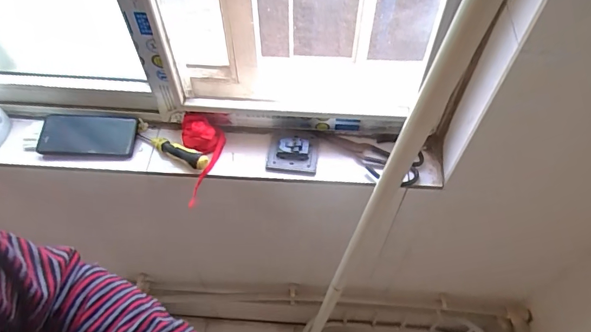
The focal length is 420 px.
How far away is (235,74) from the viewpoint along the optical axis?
0.747 m

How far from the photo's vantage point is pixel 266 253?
3.403 ft

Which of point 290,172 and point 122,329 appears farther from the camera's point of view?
point 290,172

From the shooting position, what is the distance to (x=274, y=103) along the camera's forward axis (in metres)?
0.733

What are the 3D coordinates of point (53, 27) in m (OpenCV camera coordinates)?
(-0.403, -0.230, 0.695)

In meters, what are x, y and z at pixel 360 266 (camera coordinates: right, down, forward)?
(0.154, 0.237, 1.009)

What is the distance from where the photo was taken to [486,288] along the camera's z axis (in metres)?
1.063

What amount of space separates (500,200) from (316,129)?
0.367m

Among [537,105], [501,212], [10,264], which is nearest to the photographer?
[10,264]

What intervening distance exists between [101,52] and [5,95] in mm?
214

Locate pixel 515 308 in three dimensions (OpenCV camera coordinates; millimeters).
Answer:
(558, 362, 1084)

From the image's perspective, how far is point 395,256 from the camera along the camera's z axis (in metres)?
0.974

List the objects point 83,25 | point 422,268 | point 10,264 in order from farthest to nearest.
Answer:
point 422,268 → point 83,25 → point 10,264

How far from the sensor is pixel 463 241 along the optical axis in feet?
2.973

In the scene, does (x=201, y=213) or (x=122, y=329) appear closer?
(x=122, y=329)

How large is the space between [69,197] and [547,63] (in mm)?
854

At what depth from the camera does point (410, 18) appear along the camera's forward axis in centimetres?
58.0

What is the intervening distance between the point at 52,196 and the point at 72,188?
0.266ft

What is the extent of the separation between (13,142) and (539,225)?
1.016m

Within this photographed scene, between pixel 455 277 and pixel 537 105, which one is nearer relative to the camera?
pixel 537 105

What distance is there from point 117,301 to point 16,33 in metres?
0.586

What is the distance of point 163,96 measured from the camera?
2.377 ft

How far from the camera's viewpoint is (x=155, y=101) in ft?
2.491
